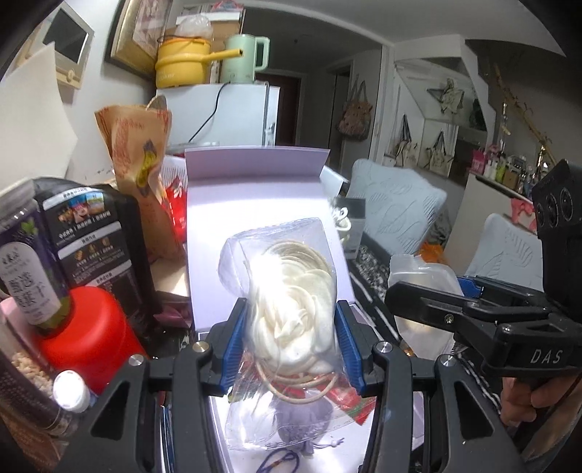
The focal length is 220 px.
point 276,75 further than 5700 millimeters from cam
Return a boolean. false
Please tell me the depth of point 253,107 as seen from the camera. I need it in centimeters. 76.5 centimeters
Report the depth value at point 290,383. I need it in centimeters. 9.0 centimeters
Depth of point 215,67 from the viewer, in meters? 0.743 meters
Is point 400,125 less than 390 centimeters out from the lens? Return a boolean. true
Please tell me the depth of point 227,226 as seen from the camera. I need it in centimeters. 29.8 centimeters
